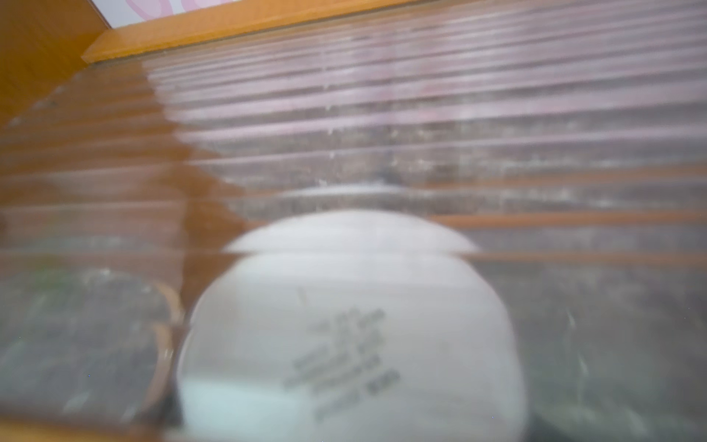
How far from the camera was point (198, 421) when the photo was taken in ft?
0.20

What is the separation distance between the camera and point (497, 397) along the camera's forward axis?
0.16 metres

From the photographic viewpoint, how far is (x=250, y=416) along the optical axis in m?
0.16

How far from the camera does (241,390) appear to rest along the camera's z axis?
0.08 m

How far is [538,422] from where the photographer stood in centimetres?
14.6
